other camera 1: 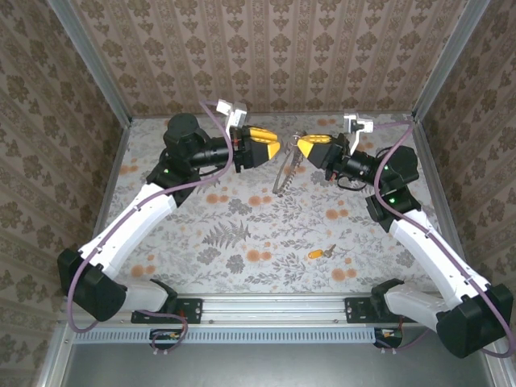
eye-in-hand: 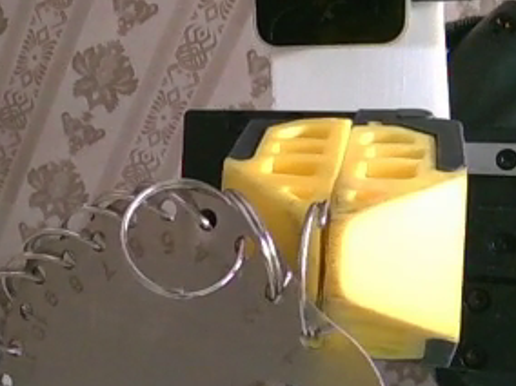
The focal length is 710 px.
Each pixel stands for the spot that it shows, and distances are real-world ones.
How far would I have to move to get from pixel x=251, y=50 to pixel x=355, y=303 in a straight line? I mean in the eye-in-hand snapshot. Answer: 57.3 cm.
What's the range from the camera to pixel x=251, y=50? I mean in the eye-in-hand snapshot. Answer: 67.5 cm.
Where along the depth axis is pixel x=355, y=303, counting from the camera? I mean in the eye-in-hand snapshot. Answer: 12.4 cm.
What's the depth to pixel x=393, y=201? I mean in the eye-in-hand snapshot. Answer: 13.1 cm.
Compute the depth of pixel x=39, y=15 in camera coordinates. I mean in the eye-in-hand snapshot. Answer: 66.4 cm.
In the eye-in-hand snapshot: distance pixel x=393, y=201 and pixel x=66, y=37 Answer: 60.1 cm.
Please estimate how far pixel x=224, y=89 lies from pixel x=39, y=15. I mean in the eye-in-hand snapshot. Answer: 19.4 cm.
